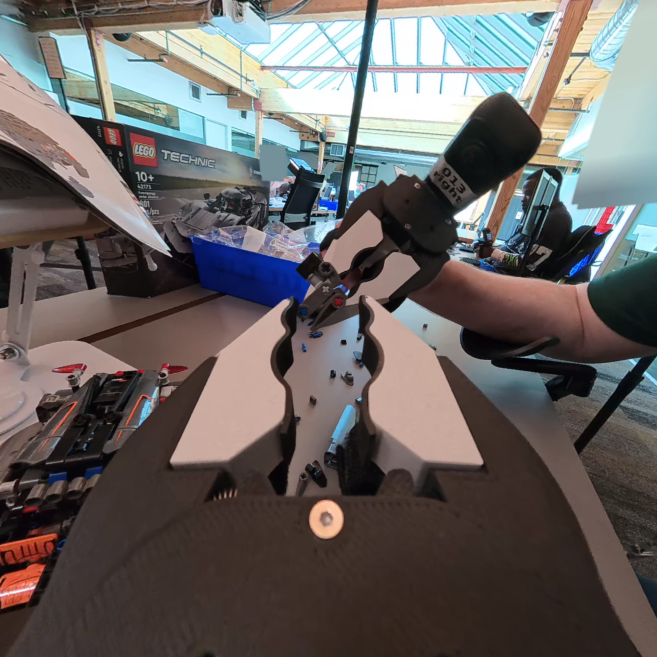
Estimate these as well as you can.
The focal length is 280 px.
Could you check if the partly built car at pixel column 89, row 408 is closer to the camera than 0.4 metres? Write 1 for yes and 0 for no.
1
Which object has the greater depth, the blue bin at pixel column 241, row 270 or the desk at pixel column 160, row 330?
blue bin
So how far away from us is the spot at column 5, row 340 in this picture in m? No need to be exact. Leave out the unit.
0.28
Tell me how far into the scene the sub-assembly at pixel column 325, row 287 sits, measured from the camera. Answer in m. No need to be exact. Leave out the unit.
0.16
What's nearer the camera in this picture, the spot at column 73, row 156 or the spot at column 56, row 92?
spot at column 73, row 156
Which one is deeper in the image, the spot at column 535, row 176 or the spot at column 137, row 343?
spot at column 535, row 176
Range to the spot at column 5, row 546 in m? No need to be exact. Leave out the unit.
0.14
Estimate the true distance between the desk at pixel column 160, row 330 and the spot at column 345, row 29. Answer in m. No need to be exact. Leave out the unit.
6.59
